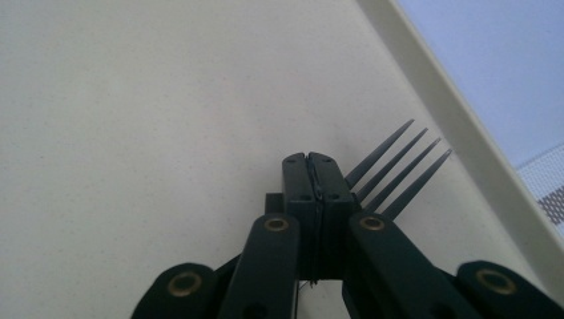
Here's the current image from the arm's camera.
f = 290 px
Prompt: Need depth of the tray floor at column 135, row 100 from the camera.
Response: around 12.5 centimetres

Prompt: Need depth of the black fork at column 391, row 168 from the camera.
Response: around 12.2 centimetres

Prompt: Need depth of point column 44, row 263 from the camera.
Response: around 10.4 centimetres

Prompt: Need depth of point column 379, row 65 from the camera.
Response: around 13.6 centimetres

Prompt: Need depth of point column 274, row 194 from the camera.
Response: around 9.0 centimetres

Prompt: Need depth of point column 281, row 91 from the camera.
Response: around 13.0 centimetres

